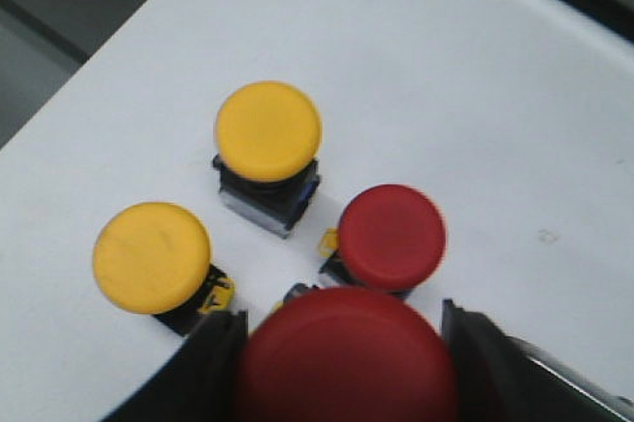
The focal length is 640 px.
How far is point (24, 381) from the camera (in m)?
0.267
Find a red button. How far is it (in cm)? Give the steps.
Location: (347, 409)
Opposite edges: (233, 412), (456, 412)
Size in the image = 456 - 233 = 223 px
True size ≈ 3.7 cm
Depth = focal length × true size / size in the image = 640 × 3.7 / 223 = 10.6 cm
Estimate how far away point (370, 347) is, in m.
0.105
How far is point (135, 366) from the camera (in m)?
0.272
